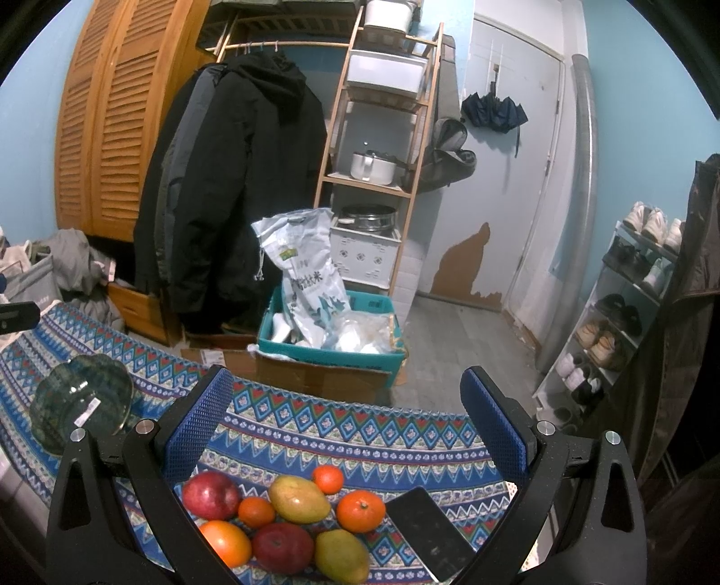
<question>Depth estimate for the mango near x=299, y=498, please. [mm] Roughly is fine.</question>
<answer>254 millimetres.</answer>
<question>Depth estimate for the point at x=578, y=312, please. [mm] Roughly is fine.</question>
<answer>1068 millimetres.</answer>
<question>Depth estimate for the point at x=227, y=503, please. [mm] Roughly is fine.</question>
<answer>236 millimetres.</answer>
<question>Depth estimate for the point at x=181, y=429, please. [mm] Roughly is fine.</question>
<answer>65 millimetres.</answer>
<question>Depth estimate for the point at x=325, y=245, please. [mm] Roughly is fine.</question>
<answer>745 millimetres.</answer>
<question>Depth estimate for the point at x=232, y=178, please. [mm] Roughly is fine.</question>
<answer>606 millimetres.</answer>
<question>What is the depth value of the point at x=140, y=204, in mm? Roughly is fine.</question>
<answer>625 millimetres.</answer>
<question>Along the viewing direction, how far away is the point at x=376, y=358, in mm? Roughly is fine.</question>
<answer>636 millimetres.</answer>
